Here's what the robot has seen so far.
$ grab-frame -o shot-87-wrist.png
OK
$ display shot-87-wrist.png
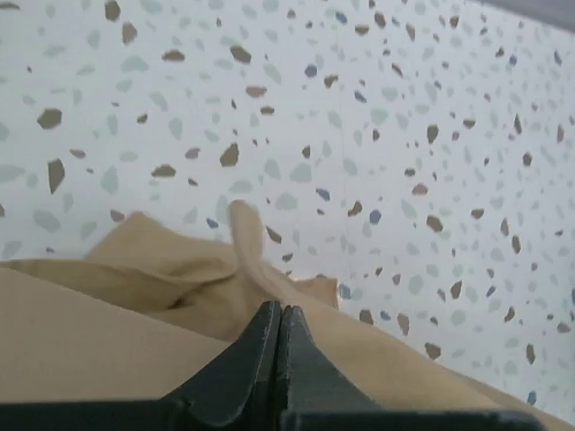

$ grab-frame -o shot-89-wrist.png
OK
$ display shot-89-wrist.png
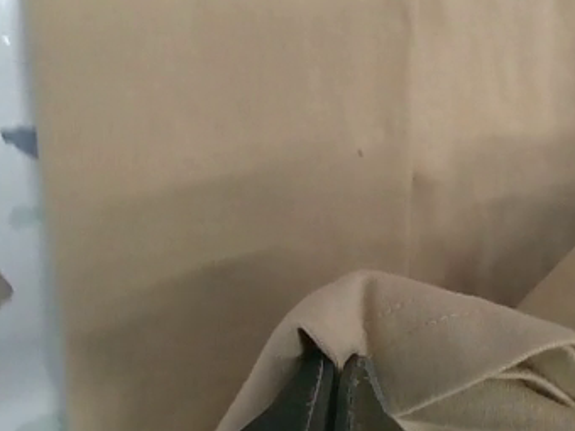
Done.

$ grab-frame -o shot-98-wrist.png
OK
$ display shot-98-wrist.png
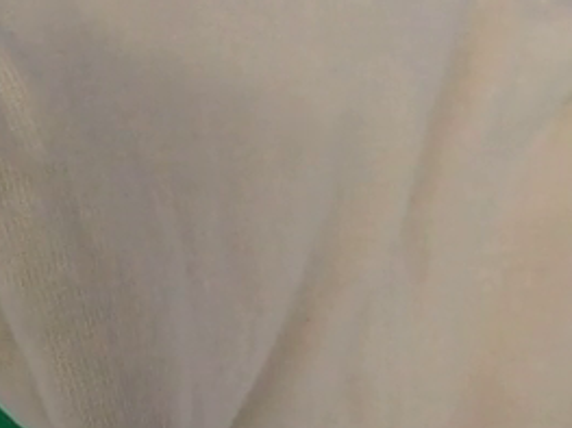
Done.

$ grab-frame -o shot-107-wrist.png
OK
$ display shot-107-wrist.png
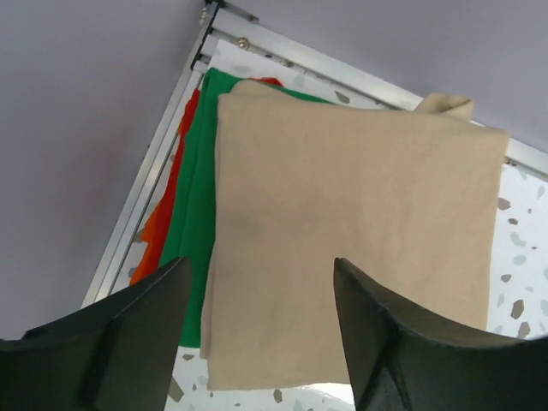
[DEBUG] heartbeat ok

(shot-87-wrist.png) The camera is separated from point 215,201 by 38.0 centimetres.
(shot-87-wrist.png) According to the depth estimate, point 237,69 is 42.1 centimetres from the camera.
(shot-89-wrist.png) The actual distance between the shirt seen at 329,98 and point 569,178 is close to 11.6 centimetres.
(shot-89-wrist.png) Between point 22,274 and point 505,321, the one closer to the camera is point 505,321.
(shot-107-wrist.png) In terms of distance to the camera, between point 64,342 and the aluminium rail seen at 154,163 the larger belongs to the aluminium rail seen at 154,163.
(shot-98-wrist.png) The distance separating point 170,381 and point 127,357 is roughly 1.0 centimetres.
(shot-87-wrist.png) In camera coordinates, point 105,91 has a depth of 37.2 centimetres.
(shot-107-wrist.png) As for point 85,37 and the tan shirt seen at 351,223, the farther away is the tan shirt seen at 351,223.
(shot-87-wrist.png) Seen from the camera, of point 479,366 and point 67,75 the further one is point 479,366.
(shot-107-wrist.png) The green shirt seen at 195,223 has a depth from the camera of 24.1 centimetres.
